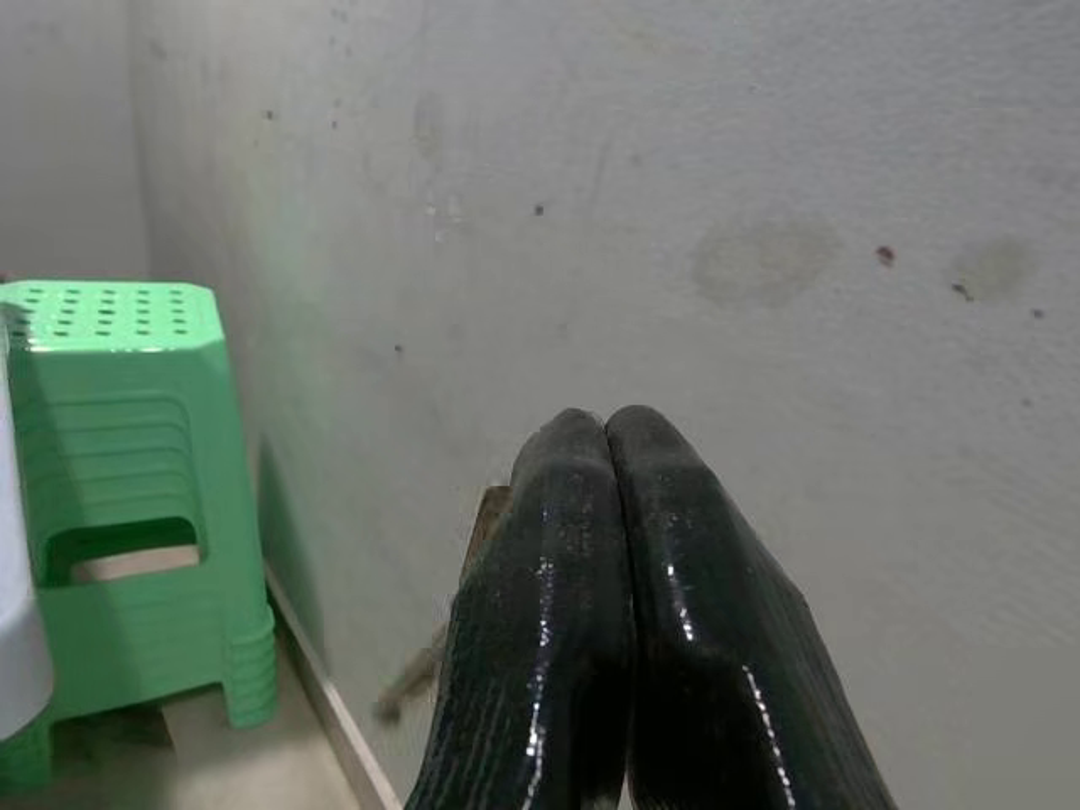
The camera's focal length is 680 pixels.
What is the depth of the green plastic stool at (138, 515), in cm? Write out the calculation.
Actual size: about 53.8 cm
Edge pixels: (138, 284), (138, 702)
Size in pixels = 702 - 284 = 418 px
Depth = focal length * actual size / size in pixels = 680 * 53.8 / 418 = 87.5 cm
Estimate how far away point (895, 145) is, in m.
0.270
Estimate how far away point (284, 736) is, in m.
0.936
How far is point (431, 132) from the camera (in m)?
0.552
